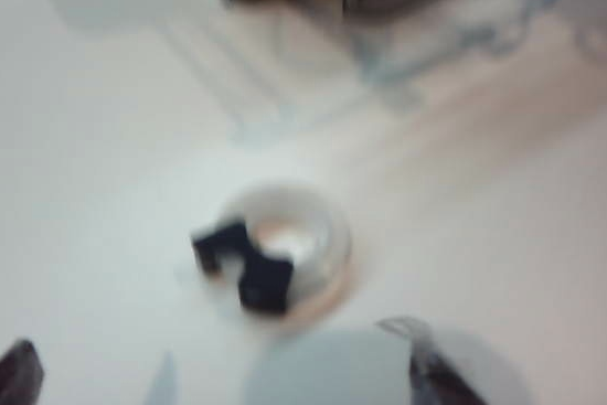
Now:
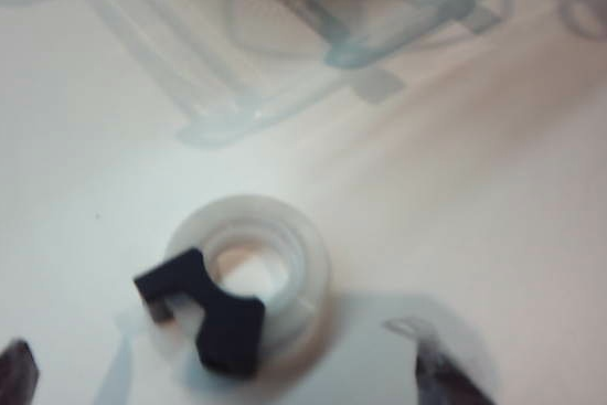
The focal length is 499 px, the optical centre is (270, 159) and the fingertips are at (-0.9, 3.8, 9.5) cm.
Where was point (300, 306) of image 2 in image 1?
[323, 265]
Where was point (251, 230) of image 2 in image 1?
[286, 207]
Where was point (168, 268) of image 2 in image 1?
[217, 228]
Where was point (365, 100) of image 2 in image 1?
[391, 112]
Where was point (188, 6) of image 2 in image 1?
[242, 32]
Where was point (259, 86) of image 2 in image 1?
[300, 99]
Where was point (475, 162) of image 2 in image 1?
[485, 167]
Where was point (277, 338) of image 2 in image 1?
[303, 287]
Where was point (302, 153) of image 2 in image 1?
[334, 152]
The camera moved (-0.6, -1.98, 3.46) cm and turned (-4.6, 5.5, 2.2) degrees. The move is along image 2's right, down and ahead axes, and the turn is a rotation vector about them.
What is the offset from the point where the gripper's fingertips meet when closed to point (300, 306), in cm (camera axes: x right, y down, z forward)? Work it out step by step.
In image 1: (323, 265)
Lens distortion: small
Corrected for the turn = (323, 265) rotated by (4.6, -5.5, -2.2) degrees = (278, 222)
Disparity in y = 222 - 306 = -84 px
Pixels from centre = 222 - 159 = 63 px
Depth = (focal length * move down - pixels from centre * move ahead) / disparity = (499 * (-1.98) - 63 * 3.46) / (-84) = (-988.02 - 217.98) / (-84) = -1206 / (-84) = 14.4 cm
Right of the camera = (x - centre x) * depth / focal length = (300 - 270) * 14.4 / 499 = 0.9 cm
Down from the camera = (y - centre y) * depth / focal length = (306 - 159) * 14.4 / 499 = 4.2 cm
From the fingertips = (right, down, depth) - fingertips = (0.9, 4.2, 14.4) - (-0.9, 3.8, 9.5) = (1.8, 0.4, 4.9) cm
Between the fingers? no
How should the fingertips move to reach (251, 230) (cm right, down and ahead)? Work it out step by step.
In image 1: (286, 207)
Lens distortion: small
Corrected for the turn = (286, 207) rotated by (4.6, -5.5, -2.2) degrees = (239, 167)
Disparity in y = 167 - 230 = -63 px
Pixels from centre = 167 - 159 = 8 px
Depth = (focal length * move down - pixels from centre * move ahead) / disparity = (499 * (-1.98) - 8 * 3.46) / (-63) = (-988.02 - 27.68) / (-63) = -1015.7 / (-63) = 16.1 cm
Right of the camera = (x - centre x) * depth / focal length = (251 - 270) * 16.1 / 499 = -0.6 cm
Down from the camera = (y - centre y) * depth / focal length = (230 - 159) * 16.1 / 499 = 2.3 cm
From the fingertips = (right, down, depth) - fingertips = (-0.6, 2.3, 16.1) - (-0.9, 3.8, 9.5) = (0.3, -1.5, 6.6) cm
Between the fingers? no
